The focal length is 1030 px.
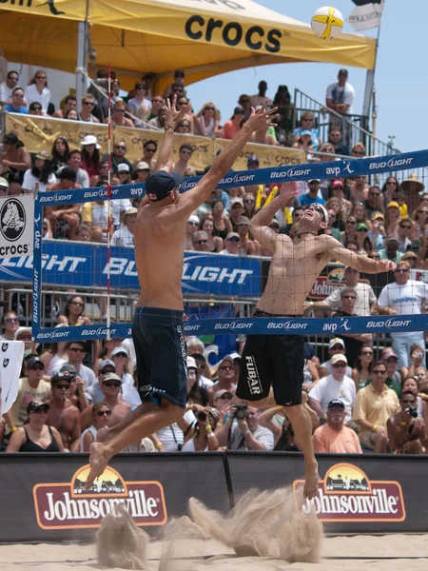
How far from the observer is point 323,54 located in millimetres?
18141

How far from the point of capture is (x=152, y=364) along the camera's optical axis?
21.7ft

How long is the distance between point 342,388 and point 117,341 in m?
2.50

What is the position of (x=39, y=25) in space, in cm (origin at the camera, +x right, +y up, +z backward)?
(-306, 456, -1805)

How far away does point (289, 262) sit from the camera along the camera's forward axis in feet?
25.0

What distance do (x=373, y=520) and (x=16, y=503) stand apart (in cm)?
304

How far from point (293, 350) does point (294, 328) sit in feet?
0.56

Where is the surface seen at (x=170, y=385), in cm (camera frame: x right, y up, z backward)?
(-28, -64, -656)

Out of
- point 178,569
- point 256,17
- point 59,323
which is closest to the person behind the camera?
point 178,569

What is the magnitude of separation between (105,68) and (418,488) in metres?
12.7

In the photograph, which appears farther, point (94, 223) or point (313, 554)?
point (94, 223)

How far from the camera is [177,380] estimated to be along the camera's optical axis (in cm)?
659

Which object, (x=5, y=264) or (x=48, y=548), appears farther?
(x=5, y=264)

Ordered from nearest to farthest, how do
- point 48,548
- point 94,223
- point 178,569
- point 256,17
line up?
point 178,569 < point 48,548 < point 94,223 < point 256,17

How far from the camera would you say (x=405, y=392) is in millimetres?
11008

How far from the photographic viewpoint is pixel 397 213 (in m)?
14.3

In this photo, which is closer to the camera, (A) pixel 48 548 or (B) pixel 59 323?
(A) pixel 48 548

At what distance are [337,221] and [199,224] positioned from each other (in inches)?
78.9

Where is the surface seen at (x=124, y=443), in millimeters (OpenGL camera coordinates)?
(-564, -994, -6461)

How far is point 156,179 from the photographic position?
661cm

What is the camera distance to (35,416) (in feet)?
29.6

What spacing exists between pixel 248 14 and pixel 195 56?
7.91 feet

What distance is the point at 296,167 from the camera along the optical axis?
7.85 m
